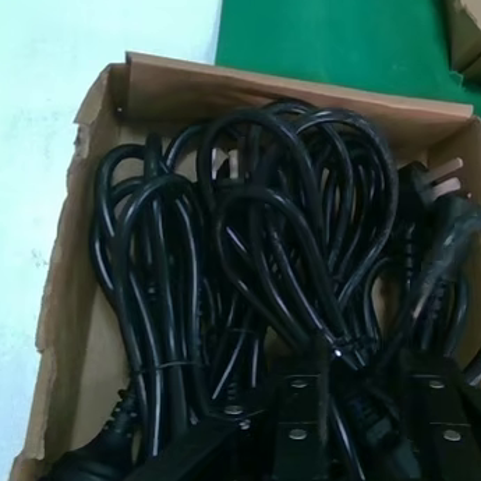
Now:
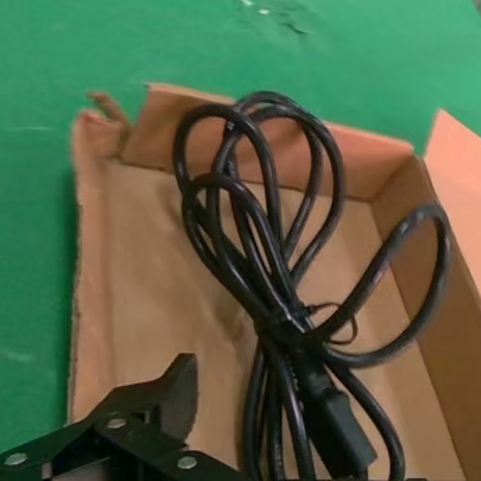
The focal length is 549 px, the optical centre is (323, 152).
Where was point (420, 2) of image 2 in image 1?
out of view
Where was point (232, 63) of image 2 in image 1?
out of view
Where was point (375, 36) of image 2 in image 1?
out of view
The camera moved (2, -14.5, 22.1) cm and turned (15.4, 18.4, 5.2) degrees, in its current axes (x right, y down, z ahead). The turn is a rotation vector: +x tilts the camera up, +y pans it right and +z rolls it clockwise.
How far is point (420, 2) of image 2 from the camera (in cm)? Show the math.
Same point in image 1: out of view, so can't triangulate
Estimated depth ≈ 66.0 cm
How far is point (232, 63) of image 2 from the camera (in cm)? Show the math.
Same point in image 1: out of view, so can't triangulate
Estimated depth ≈ 38.7 cm
